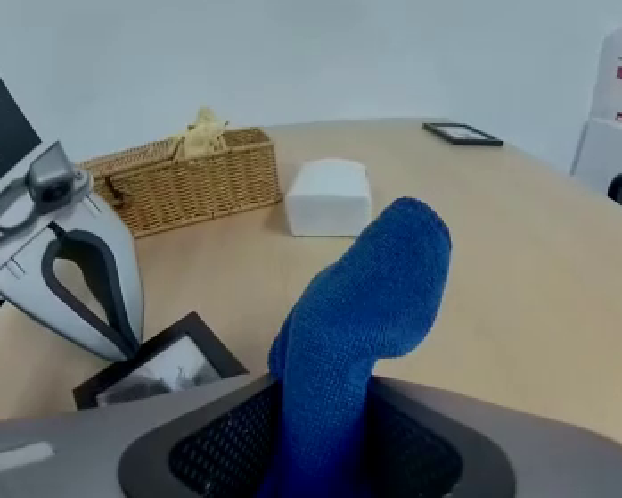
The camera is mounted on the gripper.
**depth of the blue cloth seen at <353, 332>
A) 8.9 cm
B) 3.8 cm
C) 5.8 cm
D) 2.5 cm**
A) 8.9 cm

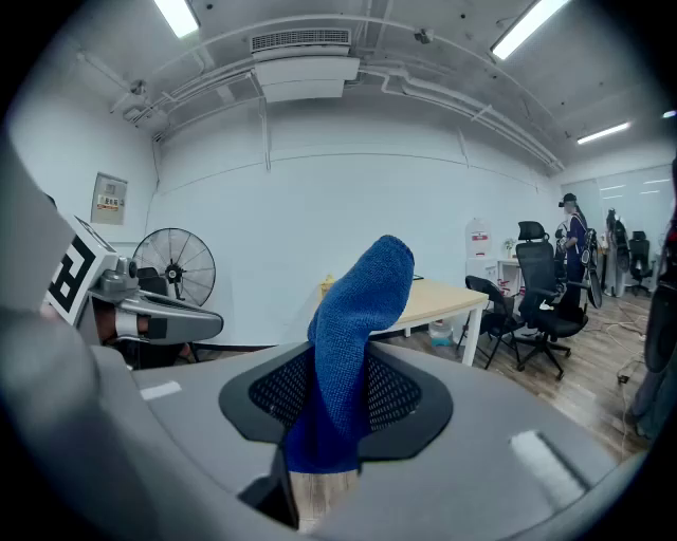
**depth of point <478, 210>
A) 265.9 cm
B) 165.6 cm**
B) 165.6 cm

